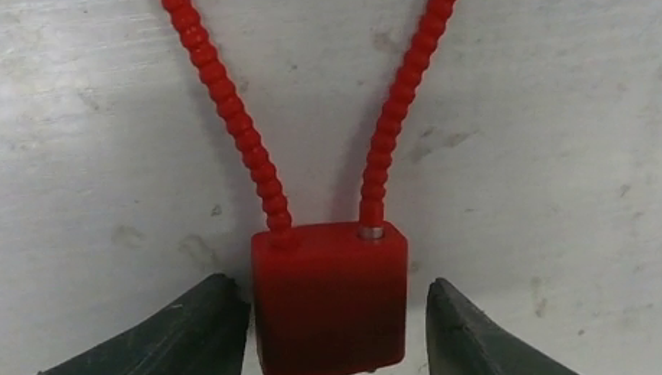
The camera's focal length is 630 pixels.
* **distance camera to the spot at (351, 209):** 0.15 metres
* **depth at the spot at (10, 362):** 0.15 metres
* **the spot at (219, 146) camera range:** 0.14 metres
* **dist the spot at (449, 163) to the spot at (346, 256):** 0.03 metres
